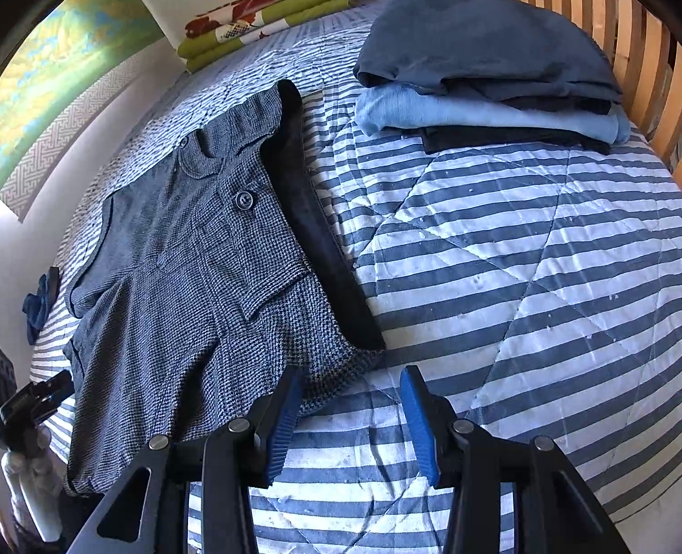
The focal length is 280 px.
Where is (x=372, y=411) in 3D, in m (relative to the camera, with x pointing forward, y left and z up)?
(0.133, -0.016, -0.070)

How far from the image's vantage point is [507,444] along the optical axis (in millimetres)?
63

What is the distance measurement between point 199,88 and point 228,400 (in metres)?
0.939

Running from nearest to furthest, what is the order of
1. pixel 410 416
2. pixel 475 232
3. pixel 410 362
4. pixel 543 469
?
pixel 543 469, pixel 410 416, pixel 410 362, pixel 475 232

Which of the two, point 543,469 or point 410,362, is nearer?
point 543,469

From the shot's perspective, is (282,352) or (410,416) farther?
(282,352)

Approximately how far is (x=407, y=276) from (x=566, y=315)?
101 mm

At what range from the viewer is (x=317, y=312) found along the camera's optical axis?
0.485 ft

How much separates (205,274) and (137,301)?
0.093 meters

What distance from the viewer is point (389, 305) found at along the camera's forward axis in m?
0.157

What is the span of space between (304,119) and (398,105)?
0.445 ft

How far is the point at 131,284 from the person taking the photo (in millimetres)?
223

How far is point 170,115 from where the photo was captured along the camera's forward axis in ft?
1.913

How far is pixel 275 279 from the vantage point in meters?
0.167

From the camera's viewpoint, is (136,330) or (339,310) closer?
(339,310)

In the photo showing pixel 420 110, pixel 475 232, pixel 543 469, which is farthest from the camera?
pixel 420 110

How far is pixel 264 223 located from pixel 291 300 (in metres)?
0.067

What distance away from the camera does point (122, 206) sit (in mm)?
326

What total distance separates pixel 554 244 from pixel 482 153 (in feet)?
0.315

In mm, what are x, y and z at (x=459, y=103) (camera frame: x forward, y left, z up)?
(171, -89, 137)

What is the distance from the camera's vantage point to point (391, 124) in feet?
0.664

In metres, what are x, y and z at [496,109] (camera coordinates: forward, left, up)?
(0.163, -0.118, 0.134)

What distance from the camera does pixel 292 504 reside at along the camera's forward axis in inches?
4.64
